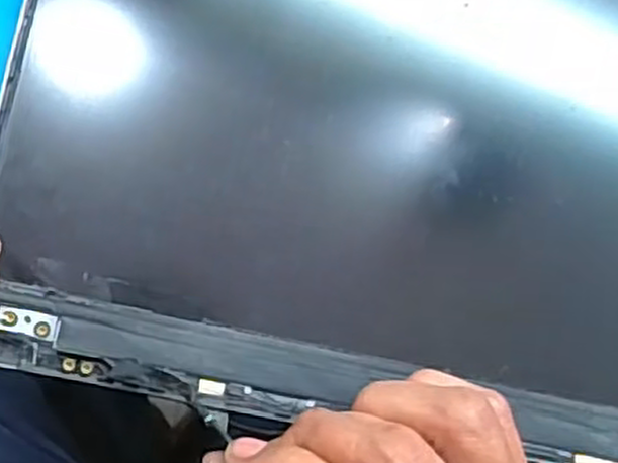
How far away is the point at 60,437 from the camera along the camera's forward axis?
0.450m

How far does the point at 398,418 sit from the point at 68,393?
301mm

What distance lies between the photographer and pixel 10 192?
263mm

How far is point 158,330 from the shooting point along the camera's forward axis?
0.888 feet

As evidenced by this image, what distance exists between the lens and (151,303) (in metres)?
0.270

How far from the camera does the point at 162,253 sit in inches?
10.79

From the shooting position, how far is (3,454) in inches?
16.88

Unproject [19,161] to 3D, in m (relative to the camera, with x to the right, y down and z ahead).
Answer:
(-0.104, -0.025, 0.265)

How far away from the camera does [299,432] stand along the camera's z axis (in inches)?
9.53

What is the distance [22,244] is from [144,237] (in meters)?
0.043

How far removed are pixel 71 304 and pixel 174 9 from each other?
0.560 metres

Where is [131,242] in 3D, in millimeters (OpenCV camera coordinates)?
(-64, 4, 272)

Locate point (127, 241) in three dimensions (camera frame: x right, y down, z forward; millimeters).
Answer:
(-66, 4, 272)

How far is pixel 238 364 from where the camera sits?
27.7 centimetres

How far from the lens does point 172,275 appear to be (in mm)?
274

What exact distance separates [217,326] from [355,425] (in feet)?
0.220

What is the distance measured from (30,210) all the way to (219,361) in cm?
8.6
